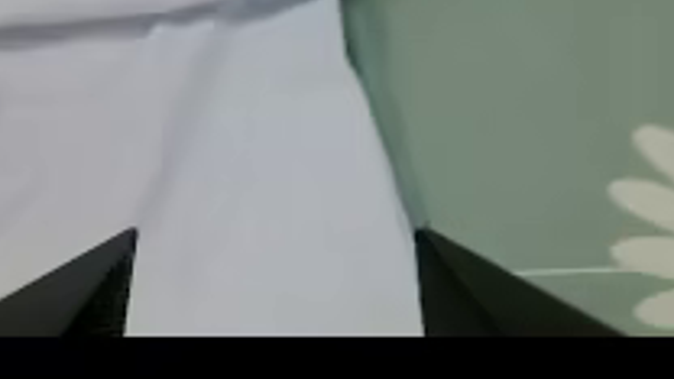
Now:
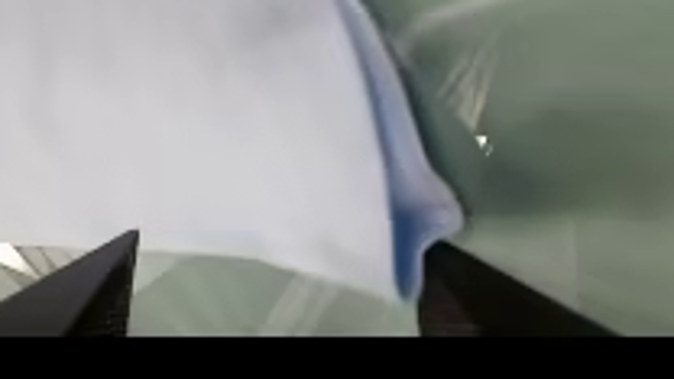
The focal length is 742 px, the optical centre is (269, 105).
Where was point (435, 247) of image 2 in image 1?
on the gripper
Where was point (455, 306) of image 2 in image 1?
on the gripper
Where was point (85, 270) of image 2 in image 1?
on the gripper
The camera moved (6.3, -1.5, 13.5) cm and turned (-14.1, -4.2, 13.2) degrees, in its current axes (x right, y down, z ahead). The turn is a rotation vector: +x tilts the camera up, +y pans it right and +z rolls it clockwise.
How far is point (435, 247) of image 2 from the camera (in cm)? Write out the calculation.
In image 1: it moves with the camera, so can't triangulate
Depth by eye ~ 17.8 cm
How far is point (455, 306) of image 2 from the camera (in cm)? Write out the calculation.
In image 1: it moves with the camera, so can't triangulate
Depth by eye ~ 16.5 cm
